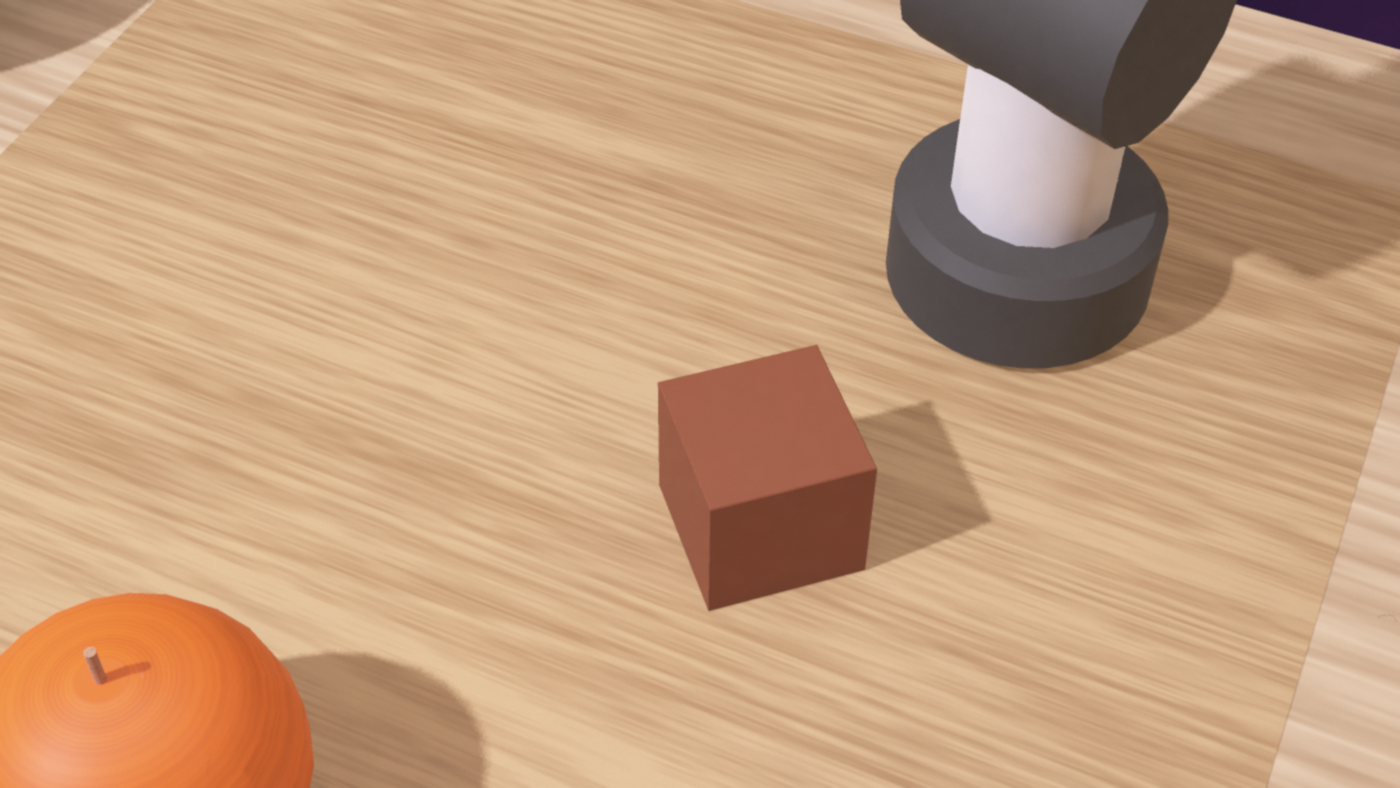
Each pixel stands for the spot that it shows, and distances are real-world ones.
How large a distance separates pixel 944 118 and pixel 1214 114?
0.085 meters

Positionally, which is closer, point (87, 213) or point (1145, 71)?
point (1145, 71)

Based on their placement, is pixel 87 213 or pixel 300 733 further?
pixel 87 213

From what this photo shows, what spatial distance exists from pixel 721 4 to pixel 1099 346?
0.618ft

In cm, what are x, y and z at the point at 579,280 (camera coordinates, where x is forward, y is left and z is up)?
(57.3, 3.5, 3.3)

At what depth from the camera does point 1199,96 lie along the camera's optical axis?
628 millimetres

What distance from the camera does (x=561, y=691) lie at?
1.583 ft

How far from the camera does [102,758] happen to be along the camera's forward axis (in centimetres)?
39.4

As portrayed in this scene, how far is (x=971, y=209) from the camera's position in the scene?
0.537 metres

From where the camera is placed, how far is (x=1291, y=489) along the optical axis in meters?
0.525

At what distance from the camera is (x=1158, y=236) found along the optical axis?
540mm

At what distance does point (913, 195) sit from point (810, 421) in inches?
3.65

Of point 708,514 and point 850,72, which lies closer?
point 708,514

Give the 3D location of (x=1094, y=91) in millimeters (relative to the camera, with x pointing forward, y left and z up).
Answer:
(468, -93, 71)

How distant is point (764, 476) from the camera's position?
473mm

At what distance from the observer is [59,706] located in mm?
400

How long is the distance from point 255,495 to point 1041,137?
0.223 meters
